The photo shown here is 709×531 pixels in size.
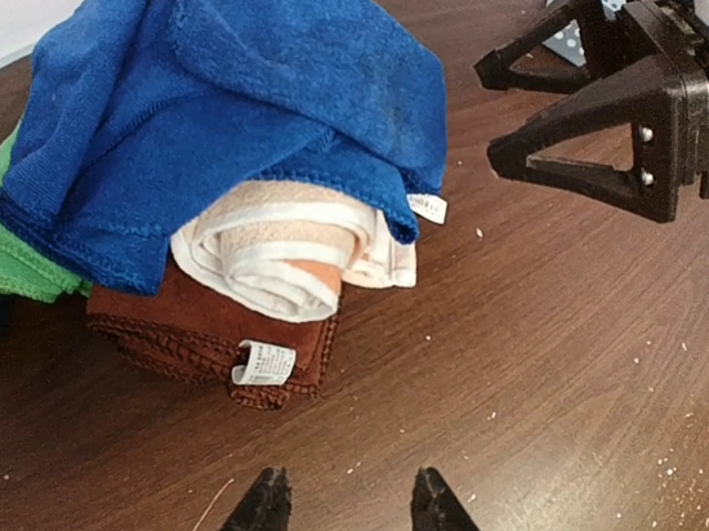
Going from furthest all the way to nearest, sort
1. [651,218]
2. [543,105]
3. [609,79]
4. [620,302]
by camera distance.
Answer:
[543,105] → [620,302] → [651,218] → [609,79]

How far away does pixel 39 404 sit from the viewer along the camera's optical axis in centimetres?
17.3

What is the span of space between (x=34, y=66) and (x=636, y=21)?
258 mm

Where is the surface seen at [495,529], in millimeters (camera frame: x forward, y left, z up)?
(201, -79, -145)

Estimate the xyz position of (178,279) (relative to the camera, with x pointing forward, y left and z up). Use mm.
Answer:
(156, 67, -5)

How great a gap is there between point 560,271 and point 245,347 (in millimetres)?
216

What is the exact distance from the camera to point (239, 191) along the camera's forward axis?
0.486 ft

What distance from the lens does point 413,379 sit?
0.735 feet

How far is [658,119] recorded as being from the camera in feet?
0.375

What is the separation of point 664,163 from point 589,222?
0.187 meters

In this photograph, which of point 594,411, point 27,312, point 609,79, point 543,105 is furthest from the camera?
point 543,105

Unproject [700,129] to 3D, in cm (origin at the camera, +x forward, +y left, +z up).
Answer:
(11.7, -12.5, 4.9)

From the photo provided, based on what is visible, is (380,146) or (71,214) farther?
(380,146)

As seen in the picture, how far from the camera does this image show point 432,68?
18.7 centimetres

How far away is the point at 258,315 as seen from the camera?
172 mm

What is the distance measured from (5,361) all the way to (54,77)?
148 mm

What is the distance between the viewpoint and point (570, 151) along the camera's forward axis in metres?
0.326

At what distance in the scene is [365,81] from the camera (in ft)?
0.493

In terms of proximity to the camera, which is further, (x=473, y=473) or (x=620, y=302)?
(x=620, y=302)

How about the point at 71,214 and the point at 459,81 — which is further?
the point at 459,81

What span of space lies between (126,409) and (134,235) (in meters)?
0.109

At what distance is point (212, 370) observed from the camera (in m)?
0.165

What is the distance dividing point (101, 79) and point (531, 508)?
0.294 meters
